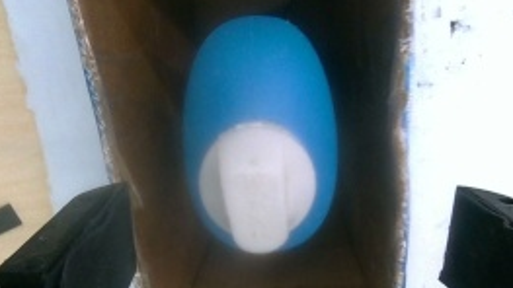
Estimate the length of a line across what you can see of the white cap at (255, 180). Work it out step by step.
Actual size ≈ 3.2 cm
Opposite edges: (216, 140), (298, 223)
Apparent size = sqrt((298 - 216)^2 + (223 - 140)^2) = 117 px
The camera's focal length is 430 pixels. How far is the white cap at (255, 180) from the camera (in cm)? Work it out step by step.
Depth = focal length * actual size / apparent size = 430 * 3.2 / 117 = 11.8 cm
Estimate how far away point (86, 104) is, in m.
0.316
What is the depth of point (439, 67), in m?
0.287
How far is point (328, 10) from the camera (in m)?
0.254
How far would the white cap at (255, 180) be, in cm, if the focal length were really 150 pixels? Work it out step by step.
Depth = focal length * actual size / apparent size = 150 * 3.2 / 117 = 4.1 cm
